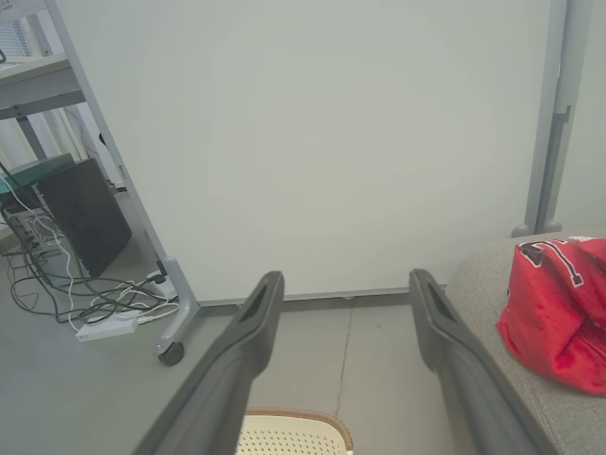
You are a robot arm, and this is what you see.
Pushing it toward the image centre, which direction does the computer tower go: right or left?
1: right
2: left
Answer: 1
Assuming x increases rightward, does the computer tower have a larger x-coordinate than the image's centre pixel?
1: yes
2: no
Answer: 2
